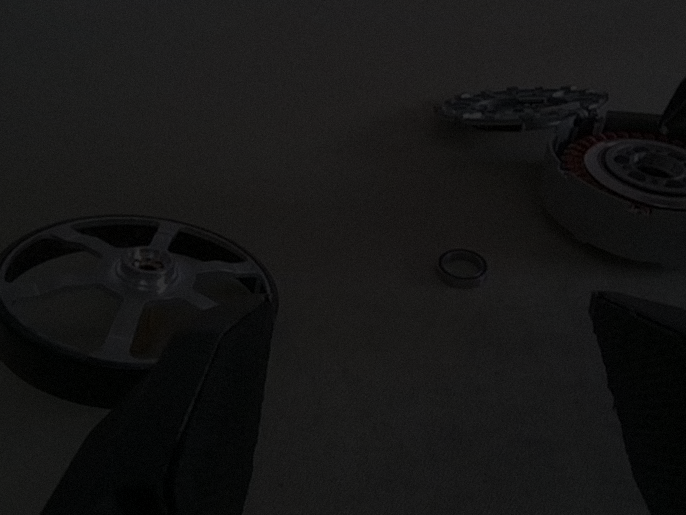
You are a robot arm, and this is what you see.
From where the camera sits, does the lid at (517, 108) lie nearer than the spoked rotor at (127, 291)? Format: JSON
{"result": false}
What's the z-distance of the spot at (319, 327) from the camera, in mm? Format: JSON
{"result_mm": 202}
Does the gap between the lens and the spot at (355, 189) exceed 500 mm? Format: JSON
{"result": false}
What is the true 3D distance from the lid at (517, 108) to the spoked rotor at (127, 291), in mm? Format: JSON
{"result_mm": 228}
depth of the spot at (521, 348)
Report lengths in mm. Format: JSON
{"result_mm": 193}
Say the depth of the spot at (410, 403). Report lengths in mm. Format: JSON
{"result_mm": 176}
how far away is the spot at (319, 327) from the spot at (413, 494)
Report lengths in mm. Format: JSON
{"result_mm": 69}
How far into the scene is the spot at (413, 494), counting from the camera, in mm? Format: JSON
{"result_mm": 152}
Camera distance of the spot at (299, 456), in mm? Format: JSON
{"result_mm": 161}
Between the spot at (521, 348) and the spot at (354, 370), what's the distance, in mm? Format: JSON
{"result_mm": 59}
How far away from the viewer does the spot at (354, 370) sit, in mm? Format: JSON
{"result_mm": 186}
